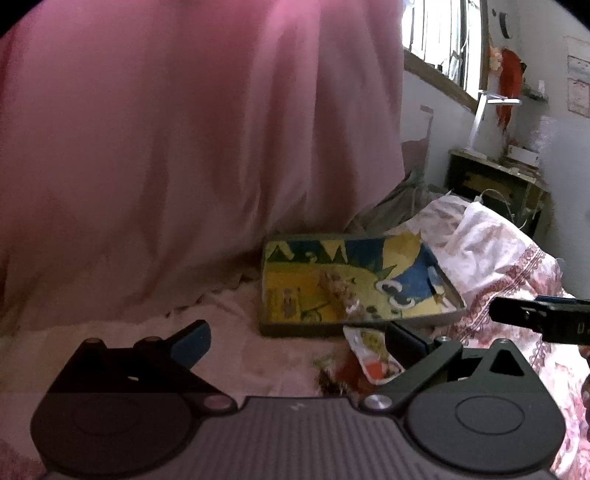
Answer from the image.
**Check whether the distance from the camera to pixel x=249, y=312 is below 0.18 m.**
No.

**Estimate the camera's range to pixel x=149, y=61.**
Pixel x=149, y=61 sits about 323 mm away.

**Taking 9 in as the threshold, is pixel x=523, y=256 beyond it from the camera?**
Yes.

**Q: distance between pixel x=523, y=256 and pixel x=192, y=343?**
It comes to 745 mm.

